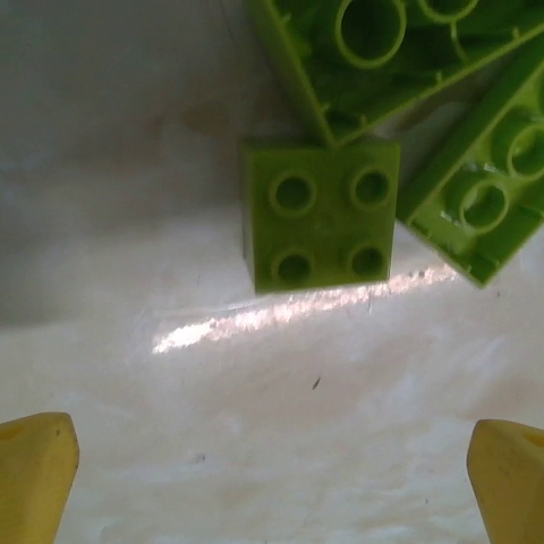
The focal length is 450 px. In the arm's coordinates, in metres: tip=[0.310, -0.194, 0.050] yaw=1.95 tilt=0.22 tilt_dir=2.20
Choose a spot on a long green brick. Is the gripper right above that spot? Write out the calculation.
Long green brick: at (527, 147)
Going straight down, the gripper lands at: (246, 347)
Gap right in the image: about 0.068 m
Gap up in the image: about 0.055 m
Image right, in the arm's axes = (cos(yaw), sin(yaw)) = (cos(1.95), sin(1.95)) = (-0.370, 0.929)
Image up, in the arm's axes = (-sin(yaw), cos(yaw)) = (-0.929, -0.370)
Move = gap right * image right + gap up * image up = 0.068 * (-0.370, 0.929) + 0.055 * (-0.929, -0.370) = (-0.076, 0.043) m
Goal = tip + move = (0.310, -0.194) + (-0.076, 0.043) = (0.234, -0.151) m
Length of the move = sqrt((-0.076)^2 + 0.043^2) = 0.087 m
Lined up (within 0.02 m)? 0.087 >= 0.02, so no
